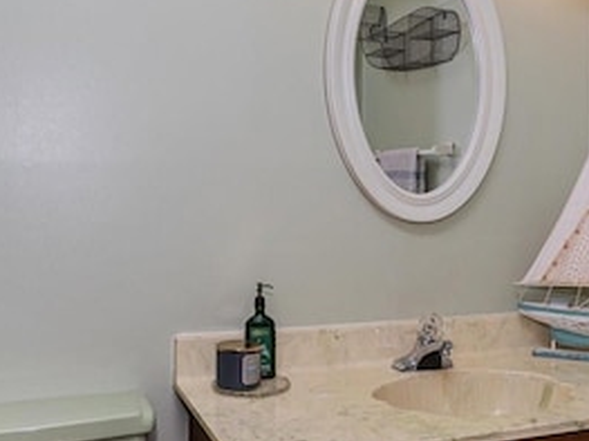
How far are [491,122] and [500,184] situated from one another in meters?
0.18

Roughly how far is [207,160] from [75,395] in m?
0.61

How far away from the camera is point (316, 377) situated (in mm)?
1721

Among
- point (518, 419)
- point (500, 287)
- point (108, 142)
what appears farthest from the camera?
point (500, 287)

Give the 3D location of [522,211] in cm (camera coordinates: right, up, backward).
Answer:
(65, 3, -199)

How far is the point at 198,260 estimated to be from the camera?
5.52ft

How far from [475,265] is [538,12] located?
29.7 inches

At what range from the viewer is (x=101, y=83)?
159 cm

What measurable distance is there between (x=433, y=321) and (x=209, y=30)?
919mm

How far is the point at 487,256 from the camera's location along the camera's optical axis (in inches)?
76.9

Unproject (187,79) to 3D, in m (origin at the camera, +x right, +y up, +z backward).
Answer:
(-0.25, 0.33, -1.66)

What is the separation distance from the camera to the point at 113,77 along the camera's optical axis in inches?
62.9

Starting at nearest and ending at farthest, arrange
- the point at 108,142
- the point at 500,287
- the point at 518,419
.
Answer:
the point at 518,419 < the point at 108,142 < the point at 500,287

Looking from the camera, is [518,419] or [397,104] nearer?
[518,419]

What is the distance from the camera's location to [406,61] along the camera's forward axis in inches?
73.0

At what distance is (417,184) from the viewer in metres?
1.87

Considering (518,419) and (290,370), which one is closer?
(518,419)

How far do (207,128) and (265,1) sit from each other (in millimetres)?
351

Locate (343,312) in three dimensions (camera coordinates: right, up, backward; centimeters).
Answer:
(13, -23, -182)

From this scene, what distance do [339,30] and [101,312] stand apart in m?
0.90

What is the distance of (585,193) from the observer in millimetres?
1840

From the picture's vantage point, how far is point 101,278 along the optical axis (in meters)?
1.60
